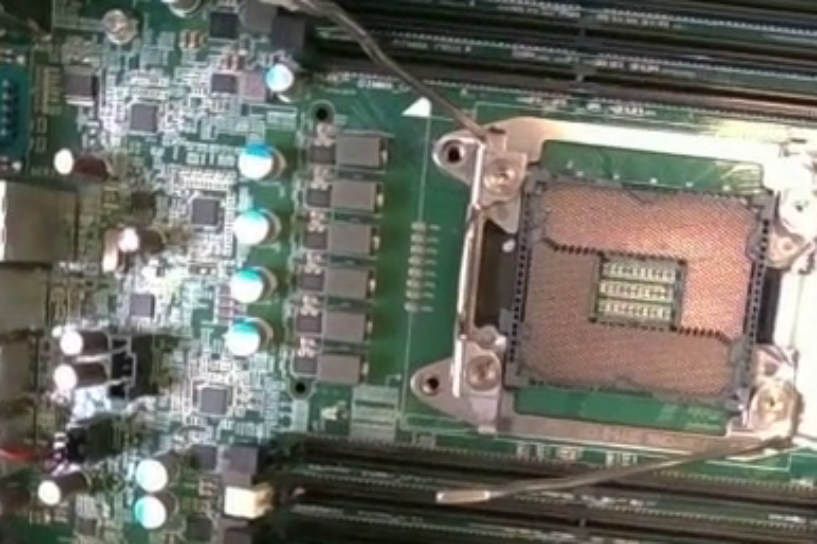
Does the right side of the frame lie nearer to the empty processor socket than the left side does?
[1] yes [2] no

[1]

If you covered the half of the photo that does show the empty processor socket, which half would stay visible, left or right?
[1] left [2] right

[1]

